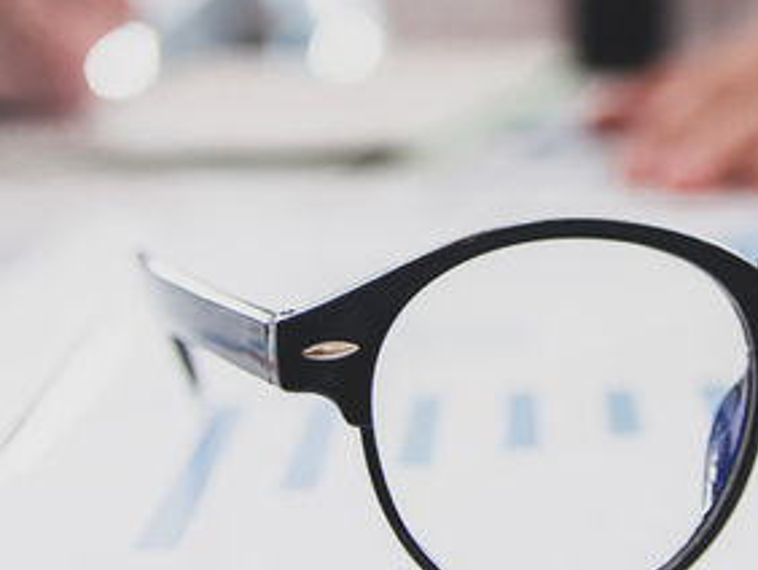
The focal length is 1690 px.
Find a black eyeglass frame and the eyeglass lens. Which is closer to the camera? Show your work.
Black eyeglass frame: pixel (753, 294), depth ≈ 20.7 cm
Eyeglass lens: pixel (560, 418), depth ≈ 23.1 cm
Depths: 20.7 < 23.1
Closer to the camera: black eyeglass frame
